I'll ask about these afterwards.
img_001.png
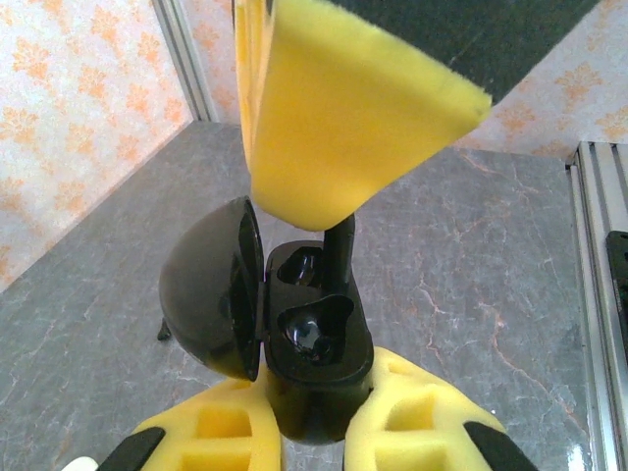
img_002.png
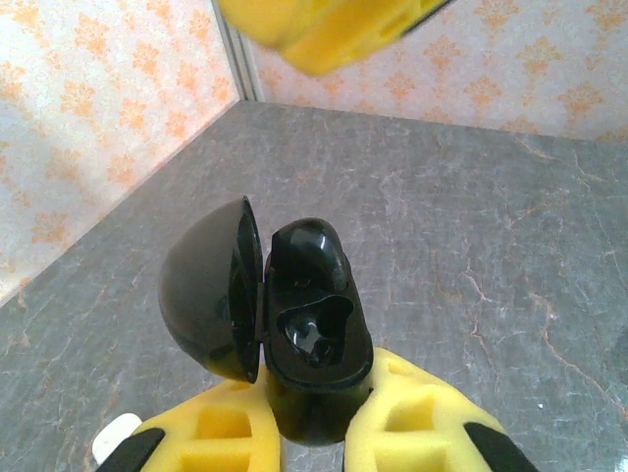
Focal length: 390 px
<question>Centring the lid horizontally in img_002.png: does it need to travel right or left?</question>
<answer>right</answer>
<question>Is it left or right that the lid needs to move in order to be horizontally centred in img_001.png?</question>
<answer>right</answer>
